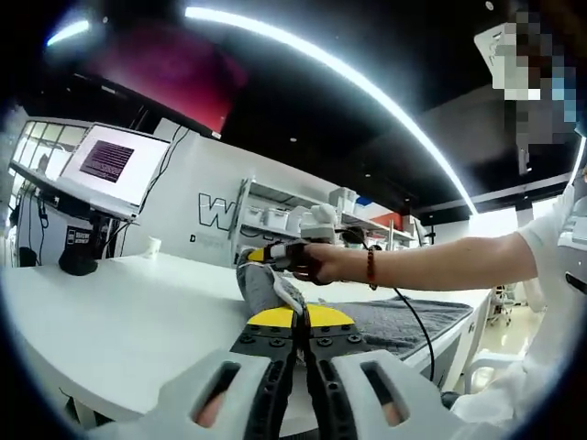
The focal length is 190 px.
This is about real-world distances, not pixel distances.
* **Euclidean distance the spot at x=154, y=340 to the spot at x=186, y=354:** 0.046 m
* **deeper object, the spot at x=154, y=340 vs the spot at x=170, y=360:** The spot at x=154, y=340
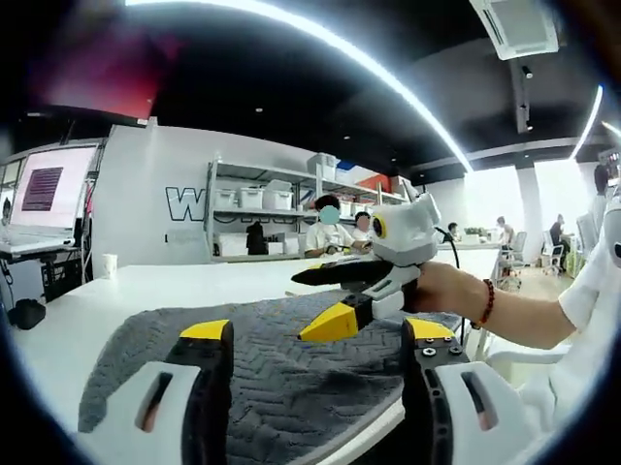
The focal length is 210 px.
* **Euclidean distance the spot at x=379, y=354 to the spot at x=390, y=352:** 0.014 m
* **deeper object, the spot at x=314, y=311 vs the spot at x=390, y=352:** The spot at x=314, y=311
